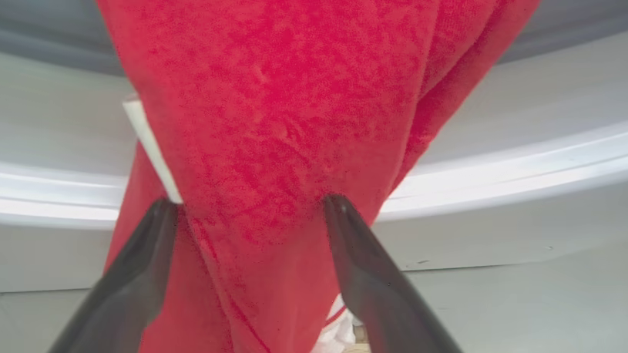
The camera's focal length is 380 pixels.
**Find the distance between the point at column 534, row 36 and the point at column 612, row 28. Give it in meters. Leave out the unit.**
0.019

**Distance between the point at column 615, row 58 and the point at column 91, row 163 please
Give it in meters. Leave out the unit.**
0.156

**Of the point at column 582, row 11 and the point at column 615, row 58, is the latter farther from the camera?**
yes

